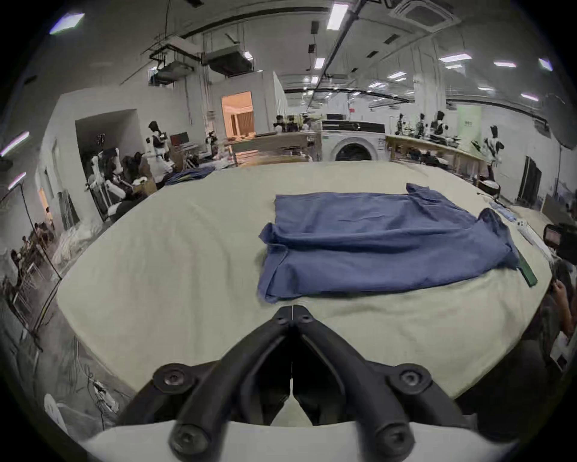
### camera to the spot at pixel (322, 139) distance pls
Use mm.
1271 mm

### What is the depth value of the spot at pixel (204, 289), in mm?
237 mm

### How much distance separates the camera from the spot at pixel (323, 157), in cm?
136.7 cm

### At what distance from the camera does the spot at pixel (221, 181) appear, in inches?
29.1 in

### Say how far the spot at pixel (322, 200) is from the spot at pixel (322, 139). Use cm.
107.5 cm

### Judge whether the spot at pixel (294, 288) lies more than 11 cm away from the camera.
yes

